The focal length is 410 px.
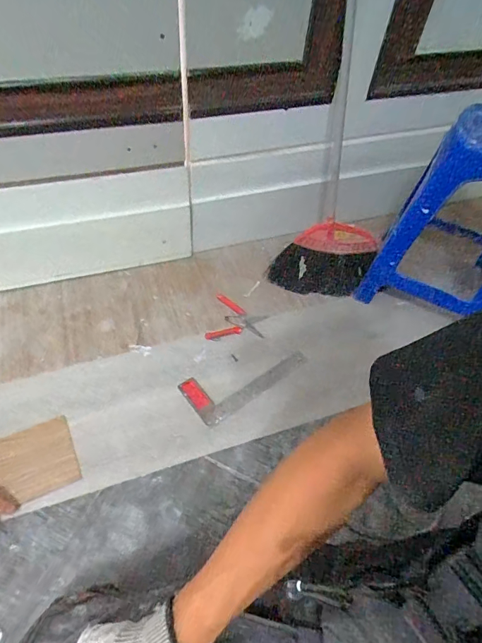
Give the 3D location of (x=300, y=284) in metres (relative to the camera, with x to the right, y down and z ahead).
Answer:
(0.179, -0.112, 1.239)

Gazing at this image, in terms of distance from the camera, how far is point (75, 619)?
0.551 metres

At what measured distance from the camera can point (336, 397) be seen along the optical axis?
1035mm

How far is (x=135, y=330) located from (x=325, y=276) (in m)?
0.564

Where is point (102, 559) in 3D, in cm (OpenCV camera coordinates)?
(-25.6, 44.0, 76.1)

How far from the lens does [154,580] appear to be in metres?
0.753

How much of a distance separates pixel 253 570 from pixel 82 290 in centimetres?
92.0

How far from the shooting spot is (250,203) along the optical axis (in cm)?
126.0

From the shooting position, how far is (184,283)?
1181mm

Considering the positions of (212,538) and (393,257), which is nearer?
(212,538)

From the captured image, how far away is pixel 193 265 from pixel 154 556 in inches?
30.62

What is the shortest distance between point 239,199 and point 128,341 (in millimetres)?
530

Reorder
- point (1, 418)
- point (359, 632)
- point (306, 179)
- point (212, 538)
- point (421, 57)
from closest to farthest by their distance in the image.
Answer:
1. point (359, 632)
2. point (212, 538)
3. point (1, 418)
4. point (421, 57)
5. point (306, 179)

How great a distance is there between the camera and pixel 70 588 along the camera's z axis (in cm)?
72.4

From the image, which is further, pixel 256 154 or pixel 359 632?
pixel 256 154

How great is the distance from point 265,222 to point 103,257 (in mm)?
542

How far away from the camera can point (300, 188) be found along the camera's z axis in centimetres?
125.9

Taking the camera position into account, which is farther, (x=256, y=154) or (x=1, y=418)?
(x=256, y=154)

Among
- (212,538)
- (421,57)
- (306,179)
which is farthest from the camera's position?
(306,179)

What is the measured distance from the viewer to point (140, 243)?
1213 mm

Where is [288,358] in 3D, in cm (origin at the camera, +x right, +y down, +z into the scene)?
(12.6, 9.8, 110.0)

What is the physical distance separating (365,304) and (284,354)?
0.315 metres

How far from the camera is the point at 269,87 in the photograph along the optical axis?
3.633ft
